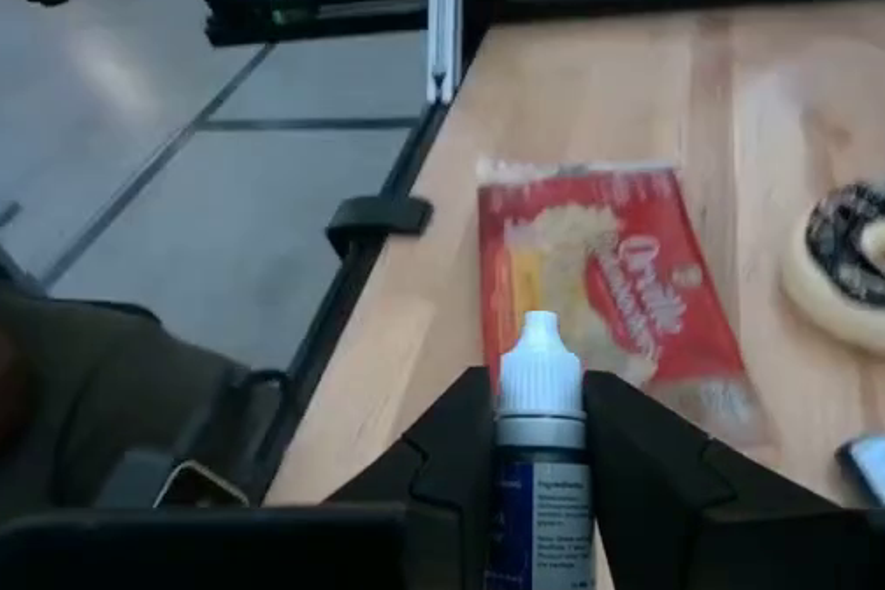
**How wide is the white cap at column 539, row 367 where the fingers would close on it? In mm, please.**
13

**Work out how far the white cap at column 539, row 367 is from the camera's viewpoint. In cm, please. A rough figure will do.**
9

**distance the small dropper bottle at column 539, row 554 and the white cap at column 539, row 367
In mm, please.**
28

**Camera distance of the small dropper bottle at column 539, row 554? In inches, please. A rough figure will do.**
3

